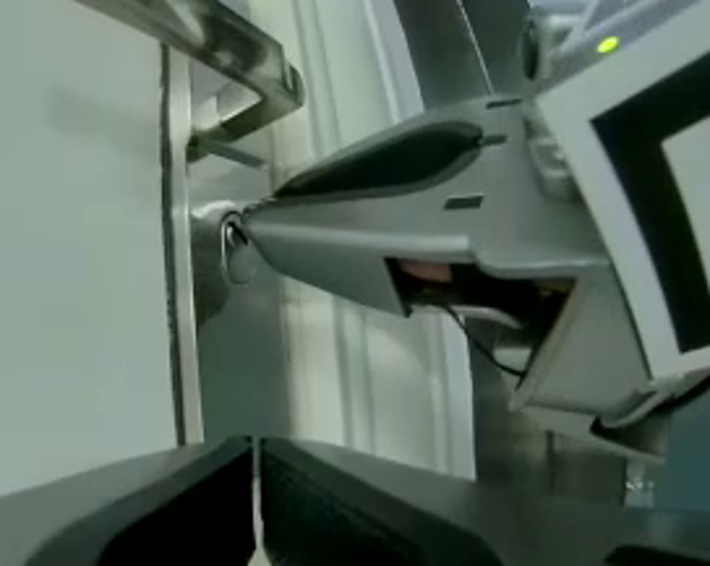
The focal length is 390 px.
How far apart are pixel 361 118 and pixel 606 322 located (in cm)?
25.1

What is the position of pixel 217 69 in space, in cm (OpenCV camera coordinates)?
(-5.4, -9.0, 14.3)

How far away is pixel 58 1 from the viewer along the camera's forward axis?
12.4cm

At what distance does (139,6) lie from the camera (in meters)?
0.098

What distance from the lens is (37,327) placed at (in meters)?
0.113

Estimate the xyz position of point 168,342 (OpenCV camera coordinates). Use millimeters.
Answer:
(-83, 29, 164)

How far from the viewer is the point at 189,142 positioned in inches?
6.95

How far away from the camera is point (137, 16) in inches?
3.99

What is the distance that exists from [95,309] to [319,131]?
0.597 ft

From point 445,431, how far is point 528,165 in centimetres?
24.6

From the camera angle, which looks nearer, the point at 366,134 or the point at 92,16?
the point at 92,16

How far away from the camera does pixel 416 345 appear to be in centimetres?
28.9

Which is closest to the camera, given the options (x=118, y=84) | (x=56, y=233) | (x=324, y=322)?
(x=56, y=233)

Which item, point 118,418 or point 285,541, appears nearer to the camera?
point 285,541

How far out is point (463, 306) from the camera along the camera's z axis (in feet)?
0.384

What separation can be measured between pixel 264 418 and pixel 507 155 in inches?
6.64

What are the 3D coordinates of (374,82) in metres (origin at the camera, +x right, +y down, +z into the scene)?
(0.022, -0.165, 0.307)

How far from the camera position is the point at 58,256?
0.123 m

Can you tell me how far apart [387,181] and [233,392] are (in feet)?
0.404

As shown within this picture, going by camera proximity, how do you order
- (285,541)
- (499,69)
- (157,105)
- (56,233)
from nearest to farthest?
(285,541), (56,233), (157,105), (499,69)

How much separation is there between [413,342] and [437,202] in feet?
0.629

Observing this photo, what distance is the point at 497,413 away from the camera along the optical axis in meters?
0.488

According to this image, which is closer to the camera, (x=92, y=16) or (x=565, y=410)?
(x=565, y=410)
